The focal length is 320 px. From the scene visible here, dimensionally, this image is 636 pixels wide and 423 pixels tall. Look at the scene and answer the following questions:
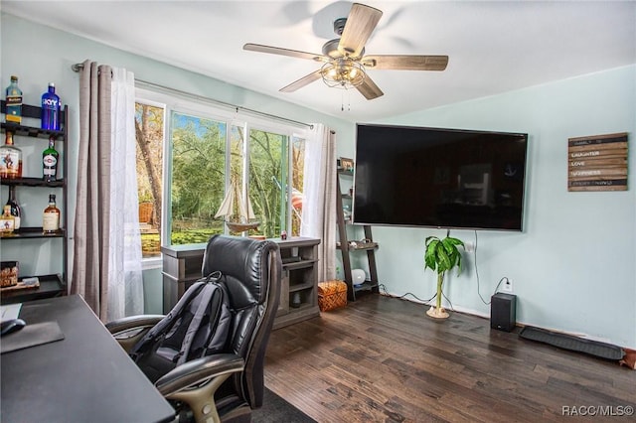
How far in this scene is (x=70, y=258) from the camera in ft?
7.38

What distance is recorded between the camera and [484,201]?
316 cm

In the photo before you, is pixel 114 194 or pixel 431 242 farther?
pixel 431 242

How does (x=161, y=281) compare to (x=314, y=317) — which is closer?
(x=161, y=281)

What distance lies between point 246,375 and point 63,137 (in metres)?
2.11

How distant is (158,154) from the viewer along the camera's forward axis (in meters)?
2.87

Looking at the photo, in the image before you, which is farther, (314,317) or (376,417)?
(314,317)

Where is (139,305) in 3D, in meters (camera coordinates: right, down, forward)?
(-1.45, 0.76, 2.59)

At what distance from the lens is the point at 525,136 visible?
308 cm

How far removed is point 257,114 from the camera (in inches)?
136

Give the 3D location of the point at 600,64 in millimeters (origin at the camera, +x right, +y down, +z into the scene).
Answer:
(2369, -1236, 2676)

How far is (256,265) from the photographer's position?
1.37m

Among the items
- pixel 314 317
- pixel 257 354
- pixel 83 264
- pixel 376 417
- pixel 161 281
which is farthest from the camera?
pixel 314 317

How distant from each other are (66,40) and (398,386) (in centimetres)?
338

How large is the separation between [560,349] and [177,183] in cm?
372

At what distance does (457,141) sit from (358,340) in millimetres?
2144

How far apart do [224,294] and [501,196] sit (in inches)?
112

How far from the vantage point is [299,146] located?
13.3 feet

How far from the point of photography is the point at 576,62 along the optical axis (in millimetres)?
2637

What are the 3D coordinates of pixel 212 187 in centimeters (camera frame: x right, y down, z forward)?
(-106, -24, 321)

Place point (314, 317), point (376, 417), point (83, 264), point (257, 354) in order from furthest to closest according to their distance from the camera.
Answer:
1. point (314, 317)
2. point (83, 264)
3. point (376, 417)
4. point (257, 354)

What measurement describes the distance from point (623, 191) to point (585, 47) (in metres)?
1.27

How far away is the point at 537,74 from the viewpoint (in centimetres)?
291
